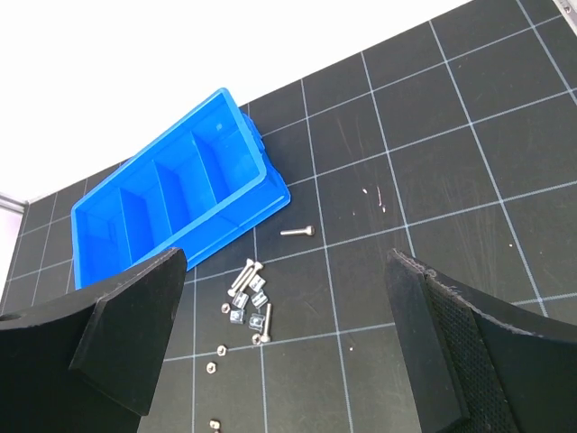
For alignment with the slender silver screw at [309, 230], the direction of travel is right.
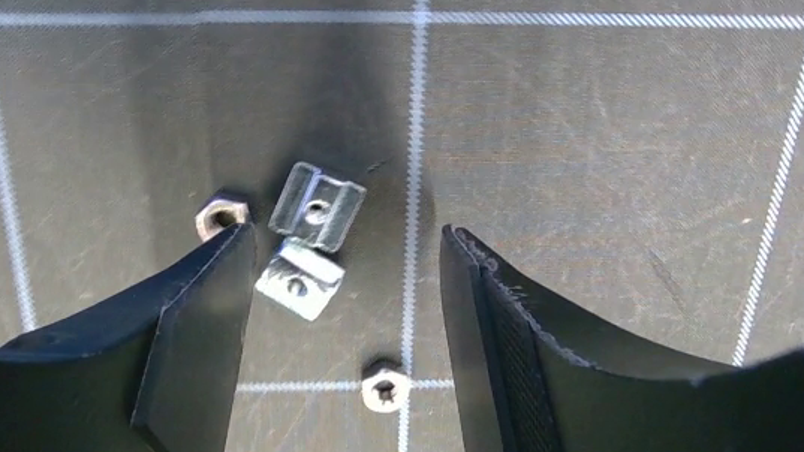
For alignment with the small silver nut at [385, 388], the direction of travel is right.
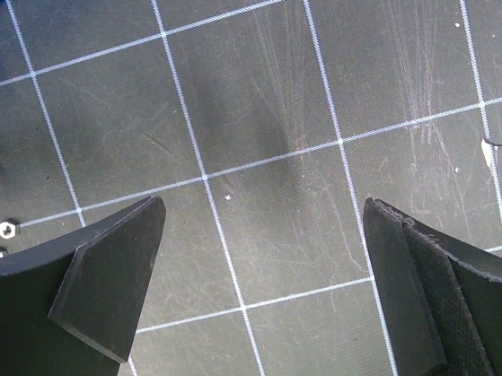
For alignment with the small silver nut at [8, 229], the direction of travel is left.
